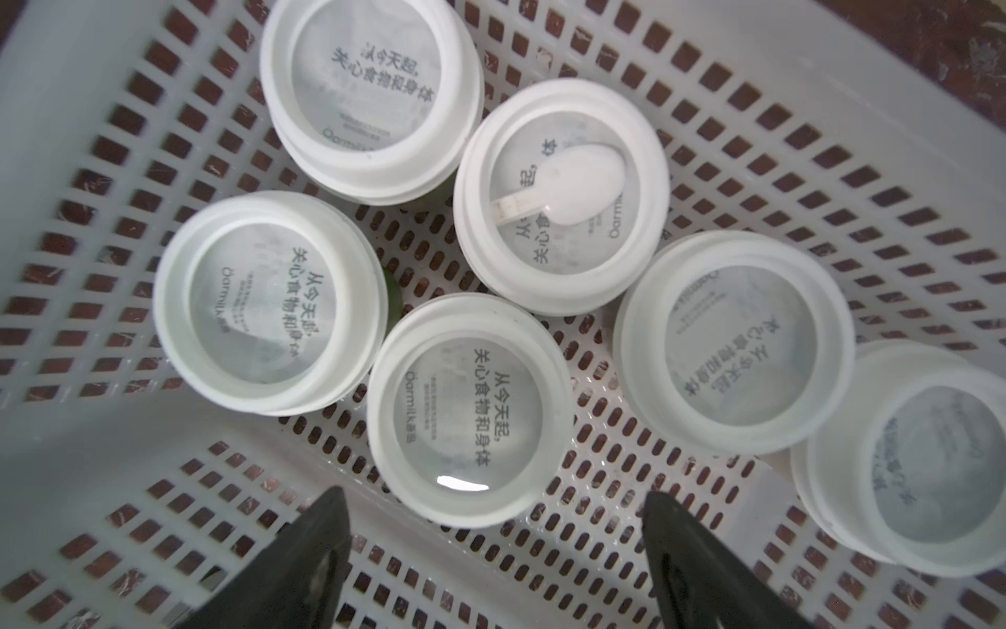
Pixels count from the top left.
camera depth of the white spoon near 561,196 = 11.6 cm
